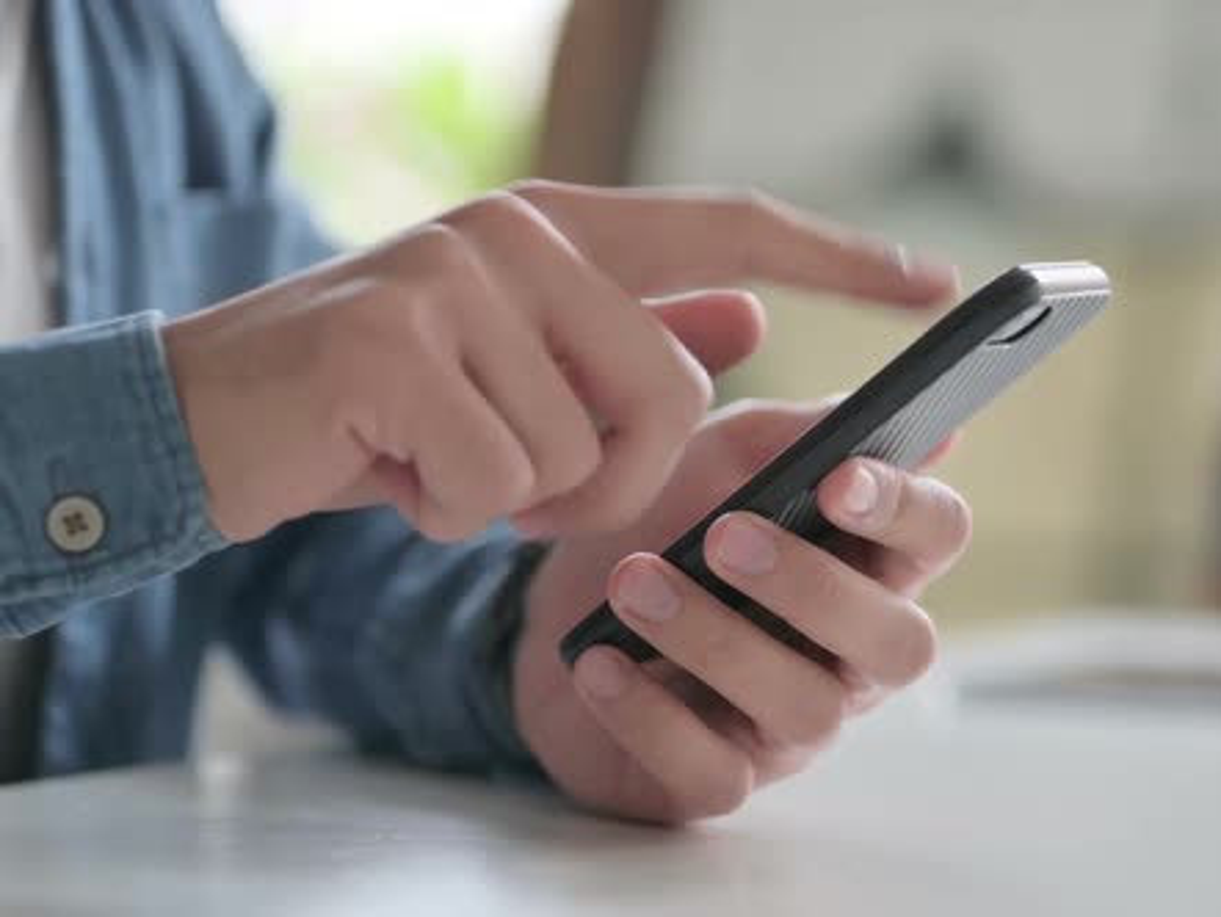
- Give the depth of the phone case relative to the camera. (in cm)
- The phone case sits about 68.8 cm away.
- Okay, and how long is the phone case? (in cm)
- 14.6 cm or so.
